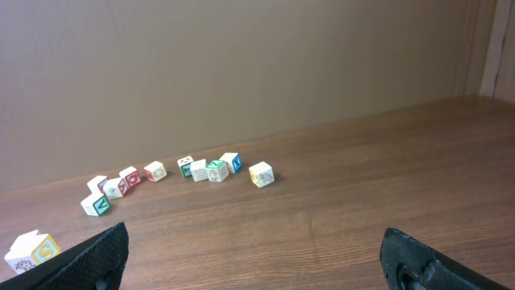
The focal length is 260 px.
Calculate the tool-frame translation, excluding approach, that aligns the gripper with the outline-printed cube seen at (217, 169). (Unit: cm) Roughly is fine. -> 7 cm to the left and 17 cm down.
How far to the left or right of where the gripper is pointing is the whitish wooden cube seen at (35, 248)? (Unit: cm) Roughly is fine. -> 24 cm to the left.
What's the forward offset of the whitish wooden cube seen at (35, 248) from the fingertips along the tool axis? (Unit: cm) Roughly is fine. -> About 14 cm.
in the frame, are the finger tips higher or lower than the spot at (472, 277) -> Higher.
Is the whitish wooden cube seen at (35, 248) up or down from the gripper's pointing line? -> Down.
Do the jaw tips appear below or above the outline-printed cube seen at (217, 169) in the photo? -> Below.
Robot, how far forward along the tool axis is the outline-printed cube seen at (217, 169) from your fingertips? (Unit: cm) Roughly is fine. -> About 35 cm.
